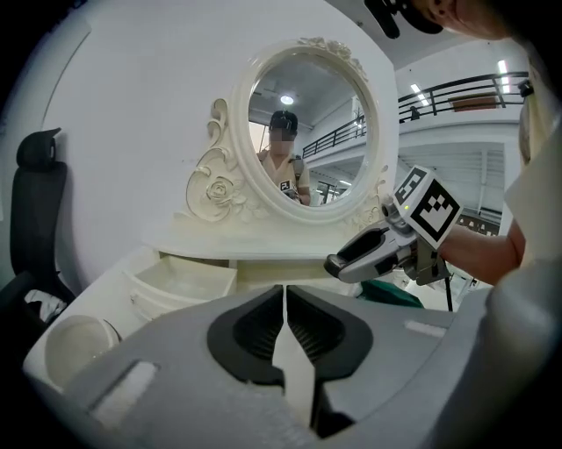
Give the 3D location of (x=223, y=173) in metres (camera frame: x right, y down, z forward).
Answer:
(-0.145, -0.118, 0.295)

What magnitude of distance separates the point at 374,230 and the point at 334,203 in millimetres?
221

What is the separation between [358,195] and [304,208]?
0.676 feet

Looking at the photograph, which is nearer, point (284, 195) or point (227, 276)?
point (227, 276)

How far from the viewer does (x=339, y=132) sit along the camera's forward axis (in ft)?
12.407

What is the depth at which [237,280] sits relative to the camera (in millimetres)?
278

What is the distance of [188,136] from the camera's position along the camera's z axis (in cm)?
27.3

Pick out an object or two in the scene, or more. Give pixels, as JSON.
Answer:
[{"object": "mirror", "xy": [307, 132]}]

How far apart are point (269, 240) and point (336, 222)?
237mm

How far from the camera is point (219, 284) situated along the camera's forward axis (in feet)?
0.710

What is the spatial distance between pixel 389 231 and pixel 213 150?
1.262 feet

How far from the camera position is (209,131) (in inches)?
11.28

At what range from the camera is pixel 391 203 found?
0.163 metres

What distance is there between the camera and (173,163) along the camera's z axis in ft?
0.914

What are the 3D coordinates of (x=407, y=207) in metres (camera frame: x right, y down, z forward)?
(0.134, -0.016, 0.113)

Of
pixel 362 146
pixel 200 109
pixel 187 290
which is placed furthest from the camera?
pixel 362 146

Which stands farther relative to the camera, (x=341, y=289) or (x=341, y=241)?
(x=341, y=241)

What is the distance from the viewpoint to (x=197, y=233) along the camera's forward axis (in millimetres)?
273
